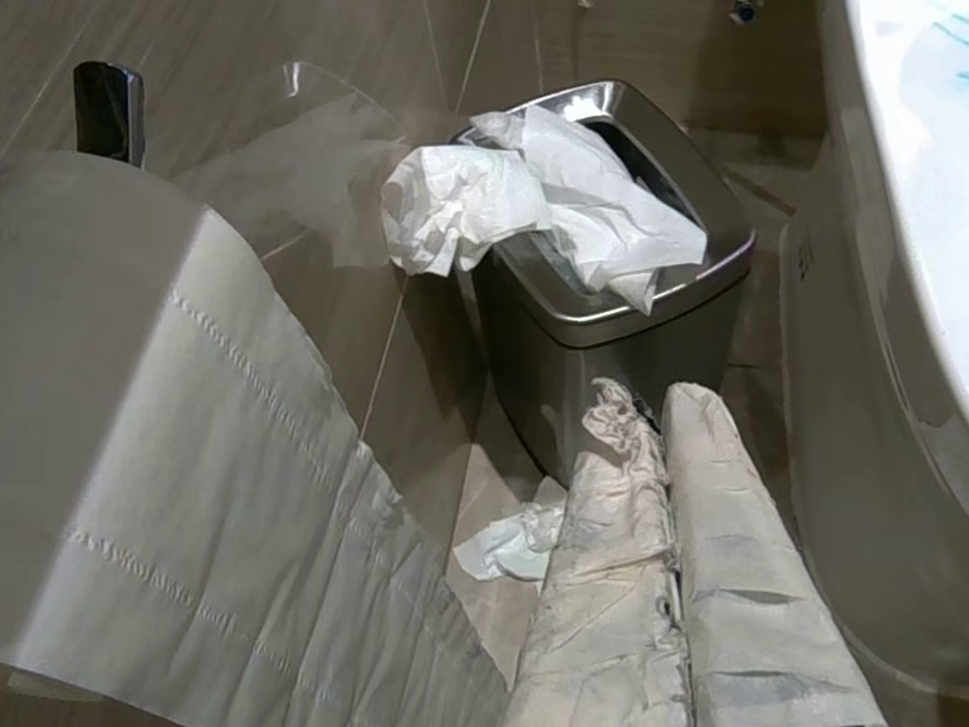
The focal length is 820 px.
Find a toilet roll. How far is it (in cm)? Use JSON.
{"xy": [27, 415], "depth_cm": 13.2}
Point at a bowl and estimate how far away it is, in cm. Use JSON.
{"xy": [955, 376], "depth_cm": 35.8}
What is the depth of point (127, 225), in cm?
15.0
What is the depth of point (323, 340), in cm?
43.4
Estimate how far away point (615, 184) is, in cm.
56.9
